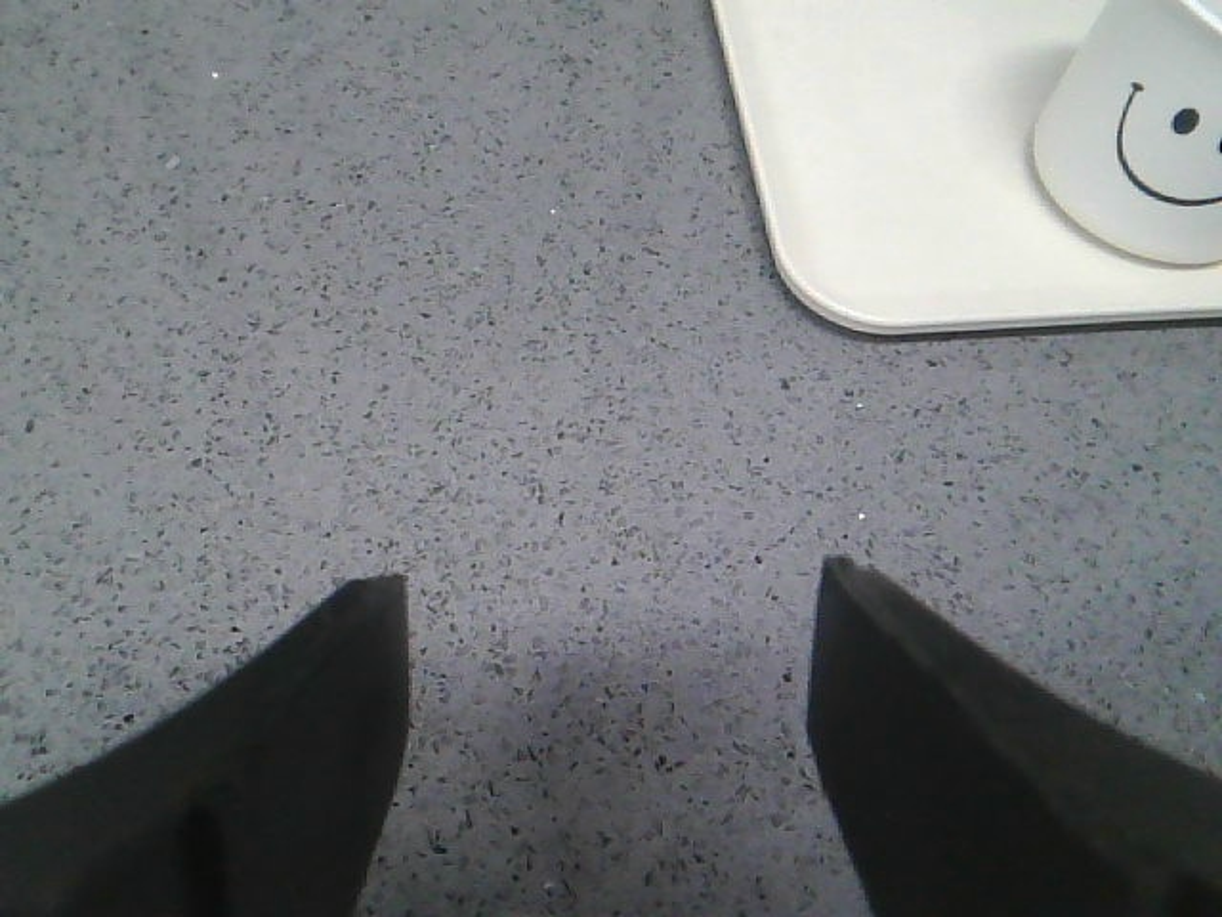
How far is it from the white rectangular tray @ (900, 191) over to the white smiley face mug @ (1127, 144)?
Around 0.071 meters.
